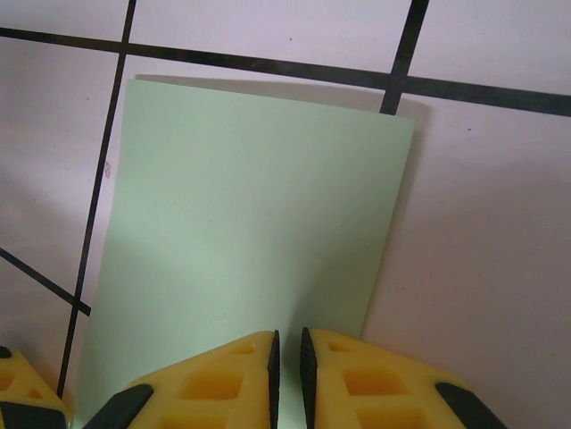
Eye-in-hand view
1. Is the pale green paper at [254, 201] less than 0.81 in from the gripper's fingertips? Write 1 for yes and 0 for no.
0
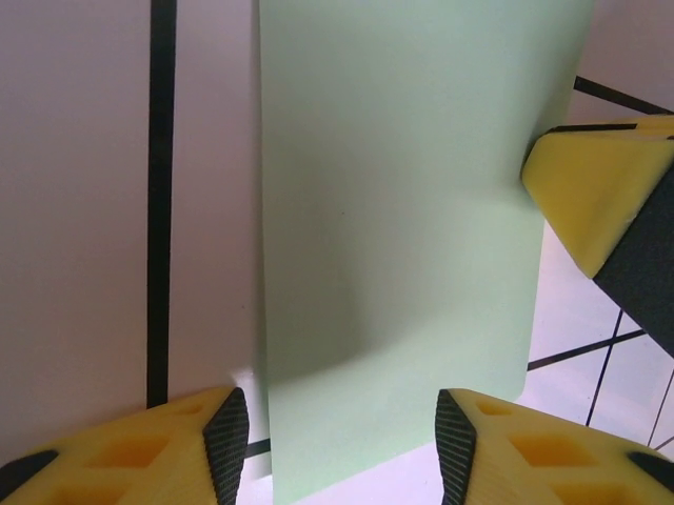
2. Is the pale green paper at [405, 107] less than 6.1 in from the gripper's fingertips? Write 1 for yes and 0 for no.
1
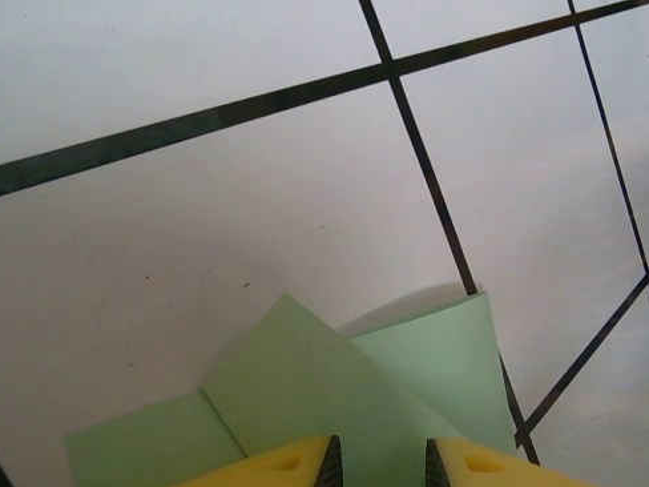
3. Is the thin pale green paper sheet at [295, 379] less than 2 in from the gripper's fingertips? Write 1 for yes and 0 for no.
1
